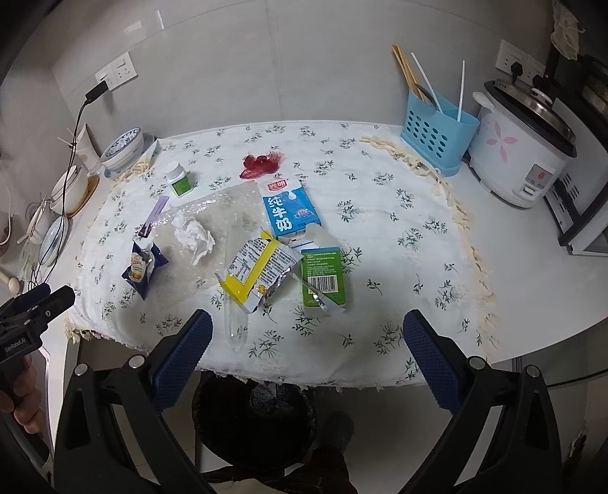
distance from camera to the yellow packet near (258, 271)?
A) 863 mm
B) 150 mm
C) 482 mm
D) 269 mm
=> D) 269 mm
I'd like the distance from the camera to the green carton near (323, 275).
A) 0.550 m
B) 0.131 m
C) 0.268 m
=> C) 0.268 m
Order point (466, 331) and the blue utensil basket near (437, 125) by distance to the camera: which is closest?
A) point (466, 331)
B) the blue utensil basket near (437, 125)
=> A) point (466, 331)
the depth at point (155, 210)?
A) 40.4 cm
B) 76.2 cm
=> A) 40.4 cm
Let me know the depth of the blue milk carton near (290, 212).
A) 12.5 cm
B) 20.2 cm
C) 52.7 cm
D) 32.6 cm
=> D) 32.6 cm
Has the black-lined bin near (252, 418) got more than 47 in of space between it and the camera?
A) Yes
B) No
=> B) No
